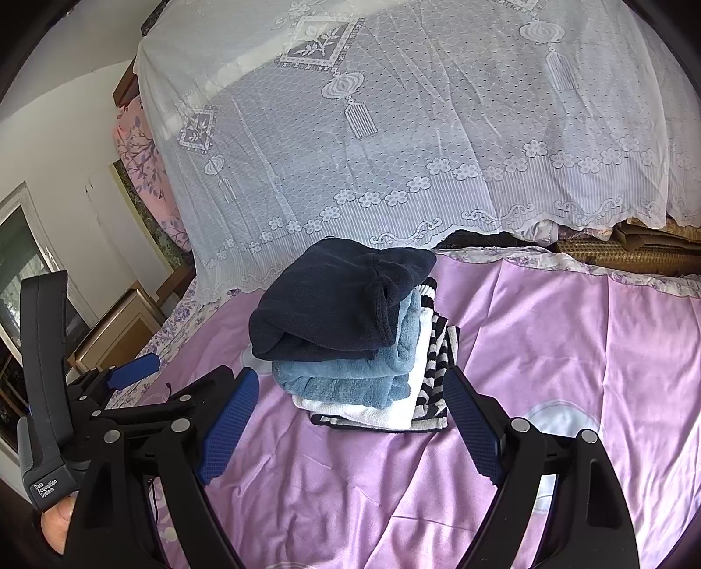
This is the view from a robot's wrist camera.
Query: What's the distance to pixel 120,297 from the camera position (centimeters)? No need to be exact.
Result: Around 110 centimeters
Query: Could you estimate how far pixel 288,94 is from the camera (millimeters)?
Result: Around 480 millimeters
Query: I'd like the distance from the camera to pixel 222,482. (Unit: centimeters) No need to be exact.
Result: Around 33 centimeters
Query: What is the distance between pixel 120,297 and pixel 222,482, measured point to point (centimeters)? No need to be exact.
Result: Around 136 centimeters
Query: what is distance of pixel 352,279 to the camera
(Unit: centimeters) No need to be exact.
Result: Around 32 centimeters
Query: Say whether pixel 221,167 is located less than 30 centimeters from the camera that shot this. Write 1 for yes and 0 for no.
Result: 0
